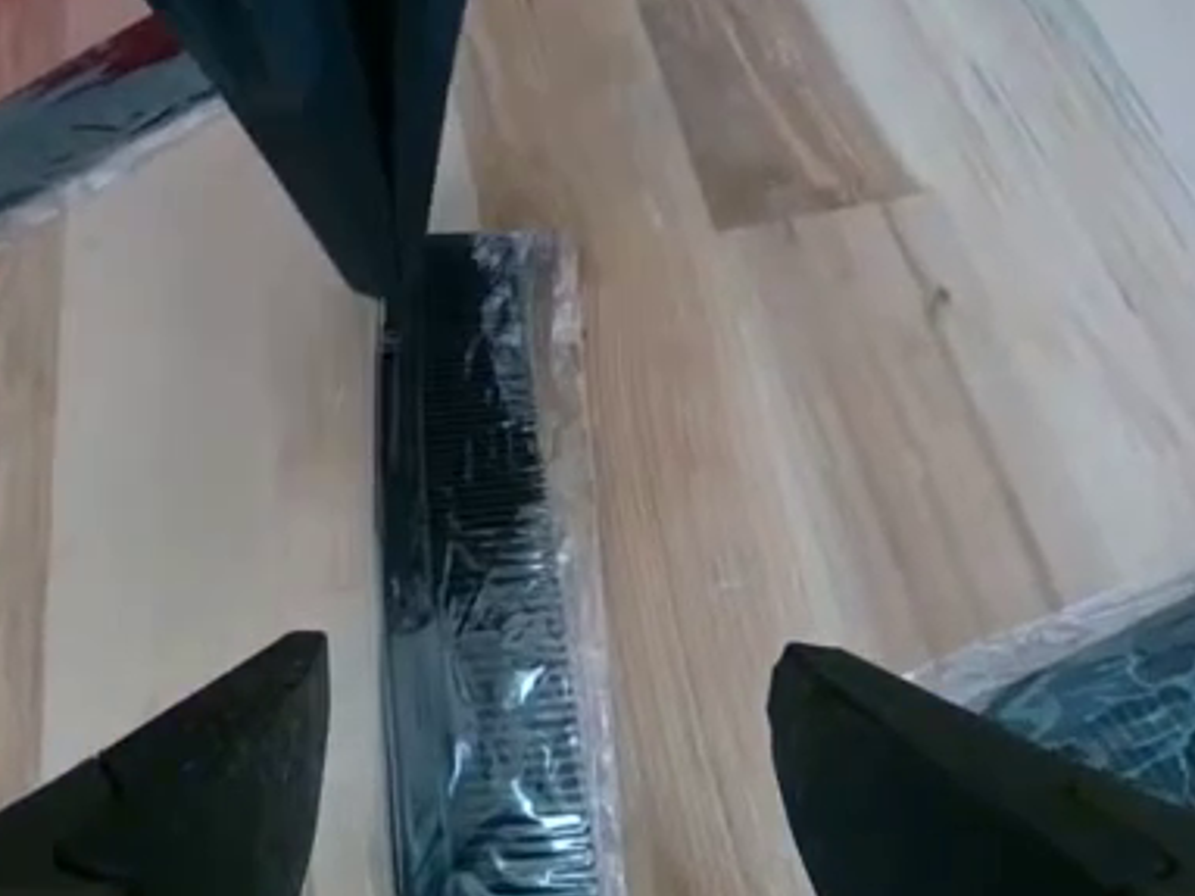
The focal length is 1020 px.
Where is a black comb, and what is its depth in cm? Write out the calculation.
Position in the image: (491, 775)
Edges: (384, 593), (561, 582)
Size in the image = √((561 − 384)² + (593 − 582)²) = 177 px
Actual size ≈ 2.9 cm
Depth = focal length × actual size / size in the image = 1020 × 2.9 / 177 = 16.7 cm
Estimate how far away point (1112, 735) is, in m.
0.146
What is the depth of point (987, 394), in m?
0.173
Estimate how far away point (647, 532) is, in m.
0.169
